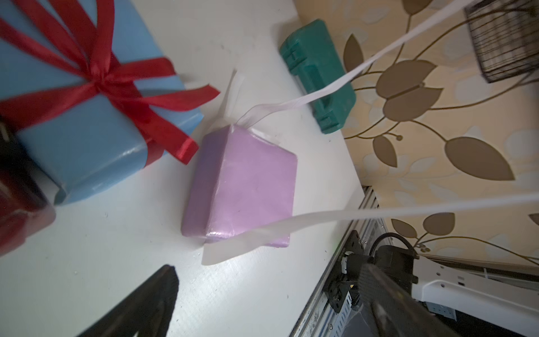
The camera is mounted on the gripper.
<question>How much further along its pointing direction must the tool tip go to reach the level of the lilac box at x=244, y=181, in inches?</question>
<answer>5.5 in</answer>
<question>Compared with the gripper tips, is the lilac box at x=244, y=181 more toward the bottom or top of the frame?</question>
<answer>top</answer>
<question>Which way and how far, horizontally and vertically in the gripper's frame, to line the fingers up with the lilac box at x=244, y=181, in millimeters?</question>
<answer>31 mm to the left, 32 mm down</answer>
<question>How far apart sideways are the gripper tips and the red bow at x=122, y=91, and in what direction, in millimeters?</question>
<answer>126 mm to the left</answer>
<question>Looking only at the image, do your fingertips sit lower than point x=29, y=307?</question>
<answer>no</answer>
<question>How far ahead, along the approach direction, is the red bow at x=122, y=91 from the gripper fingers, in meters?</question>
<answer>0.109 m</answer>
